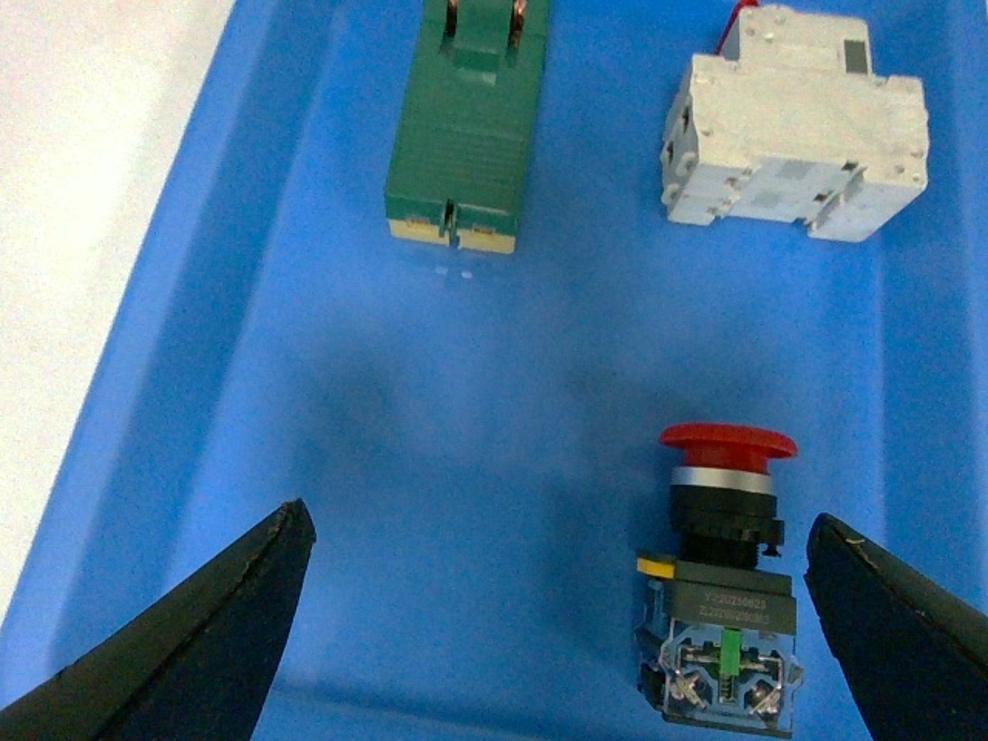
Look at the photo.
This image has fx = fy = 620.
Is the gripper currently to the right of the button, so that it must move left? (Y/N)
N
how far from the green-and-beige block at (465, 125) are the gripper tips right now
~143 millimeters
The white block at (795, 147), relative to the gripper: left side or right side?
Right
What direction, left or right, puts the gripper in line with the blue tray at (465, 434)?
Left
Along the approach vector, what's the offset from the TCP to the blue tray?
~86 millimeters
Going 80 millimeters along the direction the fingers point: short of the white block at (795, 147) still? (Y/N)
Y
Find the gripper-frame vertical offset from the pointing axis to the white block at (795, 147).
37 millimeters up
